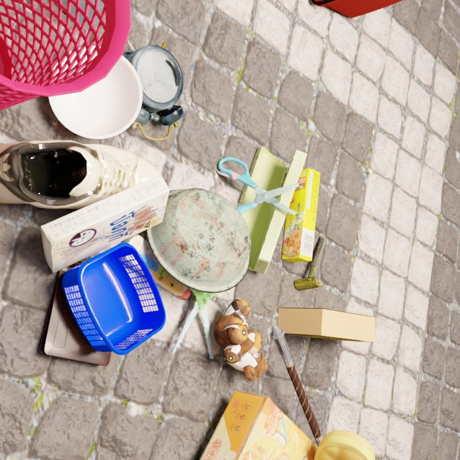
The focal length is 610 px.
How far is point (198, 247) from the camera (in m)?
0.778
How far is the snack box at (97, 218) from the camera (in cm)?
69.7
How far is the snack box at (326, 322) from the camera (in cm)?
94.2
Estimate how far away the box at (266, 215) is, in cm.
91.3
